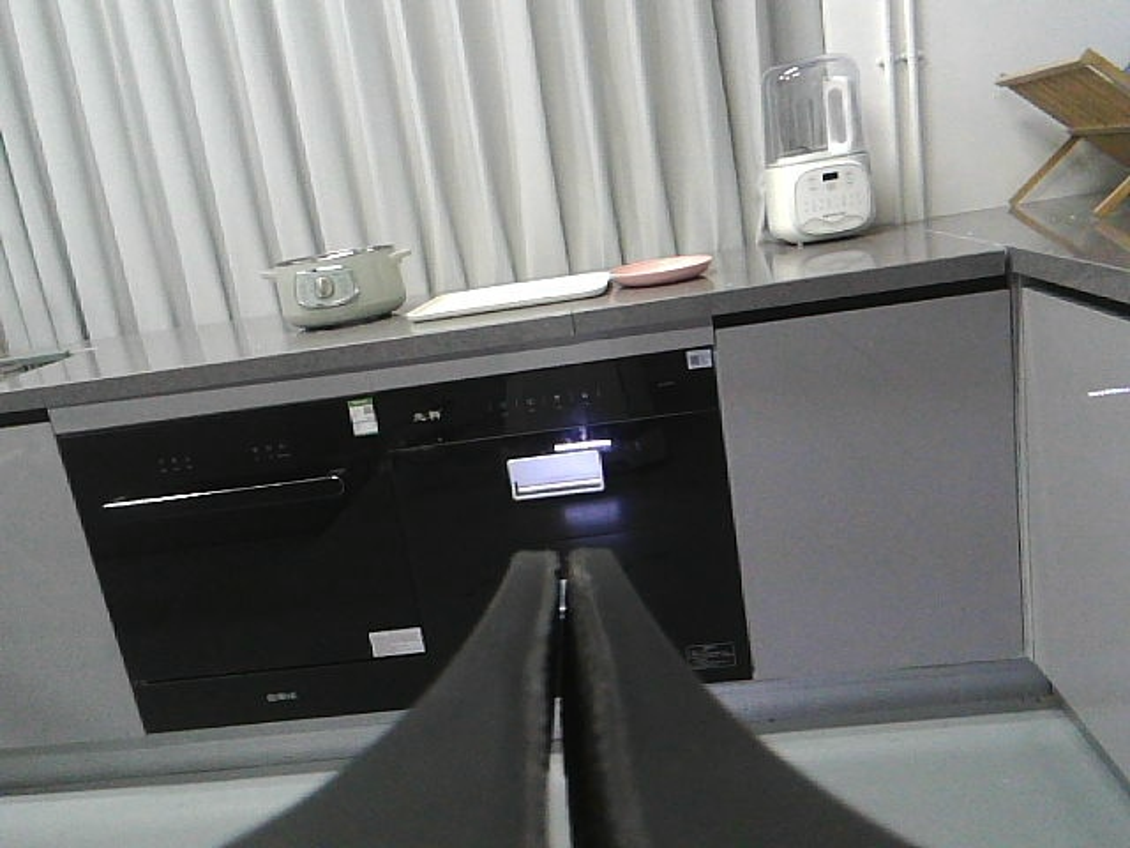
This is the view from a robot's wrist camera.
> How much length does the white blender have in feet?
1.2
